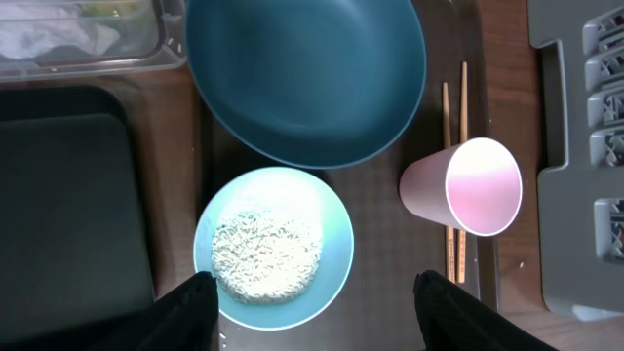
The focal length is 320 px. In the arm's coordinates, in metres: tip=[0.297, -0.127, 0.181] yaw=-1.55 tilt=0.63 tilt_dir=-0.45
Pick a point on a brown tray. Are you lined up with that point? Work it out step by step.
Brown tray: at (367, 322)
Spot straight below the gripper: (245, 234)
Gap right in the picture ≈ 0.117 m
Gap up in the picture ≈ -0.086 m
Picture right, in the arm's axes = (cos(yaw), sin(yaw)) = (cos(-1.55), sin(-1.55)) = (0.021, -1.000)
Picture up, in the arm's axes = (-sin(yaw), cos(yaw)) = (1.000, 0.021)
Move = gap right × picture right + gap up × picture up = 0.117 × (0.021, -1.000) + (-0.086) × (1.000, 0.021) = (-0.084, -0.119) m
Goal = tip + move = (0.297, -0.127) + (-0.084, -0.119) = (0.213, -0.246) m
Distance to move = √((-0.084)² + (-0.119)²) = 0.146 m
Lined up (within 0.02 m)? 0.146 ≥ 0.02, so no
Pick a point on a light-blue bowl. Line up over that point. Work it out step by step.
Light-blue bowl: at (285, 186)
Spot straight below the gripper: (245, 234)
Gap right in the picture ≈ 0.031 m
Gap up in the picture ≈ 0.040 m
Picture right, in the arm's axes = (cos(yaw), sin(yaw)) = (cos(-1.55), sin(-1.55)) = (0.021, -1.000)
Picture up, in the arm's axes = (-sin(yaw), cos(yaw)) = (1.000, 0.021)
Move = gap right × picture right + gap up × picture up = 0.031 × (0.021, -1.000) + 0.040 × (1.000, 0.021) = (0.041, -0.030) m
Goal = tip + move = (0.297, -0.127) + (0.041, -0.030) = (0.338, -0.157) m
Distance to move = √(0.041² + (-0.030)²) = 0.051 m
Lined up to begin with (within 0.02 m)? 0.051 ≥ 0.02, so no
